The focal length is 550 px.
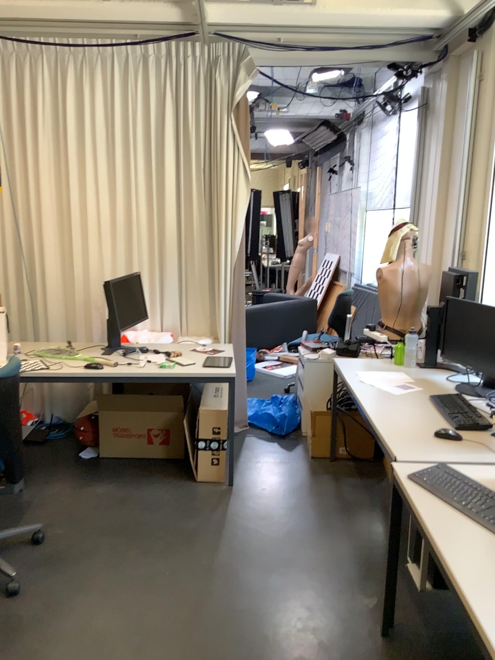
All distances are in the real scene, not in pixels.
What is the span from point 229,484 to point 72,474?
1.01 m

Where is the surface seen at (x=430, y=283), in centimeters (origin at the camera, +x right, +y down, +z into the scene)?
(127, -27, 378)

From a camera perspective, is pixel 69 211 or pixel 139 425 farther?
pixel 69 211

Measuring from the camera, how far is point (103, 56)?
3.82m

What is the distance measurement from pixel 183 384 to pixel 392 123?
3087 millimetres

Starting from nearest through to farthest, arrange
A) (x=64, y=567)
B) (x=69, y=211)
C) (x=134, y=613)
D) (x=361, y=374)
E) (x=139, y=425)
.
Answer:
(x=134, y=613)
(x=64, y=567)
(x=361, y=374)
(x=139, y=425)
(x=69, y=211)

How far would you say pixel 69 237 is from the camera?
4094mm

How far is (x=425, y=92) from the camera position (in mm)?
4168

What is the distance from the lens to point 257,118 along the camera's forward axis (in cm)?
475

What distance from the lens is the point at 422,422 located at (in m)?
2.48

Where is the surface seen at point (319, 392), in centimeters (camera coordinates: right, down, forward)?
(55, 52, 414)

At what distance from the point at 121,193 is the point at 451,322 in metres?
2.49

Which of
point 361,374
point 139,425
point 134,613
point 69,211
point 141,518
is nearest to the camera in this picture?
point 134,613

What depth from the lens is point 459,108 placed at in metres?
3.74

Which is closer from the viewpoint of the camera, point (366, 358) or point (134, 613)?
point (134, 613)

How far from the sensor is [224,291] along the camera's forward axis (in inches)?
170

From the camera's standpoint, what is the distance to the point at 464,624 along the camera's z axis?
2.14 m

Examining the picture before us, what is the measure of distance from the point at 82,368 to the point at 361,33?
290 cm

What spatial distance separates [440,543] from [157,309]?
320cm

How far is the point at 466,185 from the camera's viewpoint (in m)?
3.77

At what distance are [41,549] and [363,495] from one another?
5.93 ft

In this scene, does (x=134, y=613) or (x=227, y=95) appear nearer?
(x=134, y=613)

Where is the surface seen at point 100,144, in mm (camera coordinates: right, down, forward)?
(-1057, -1292, 3973)
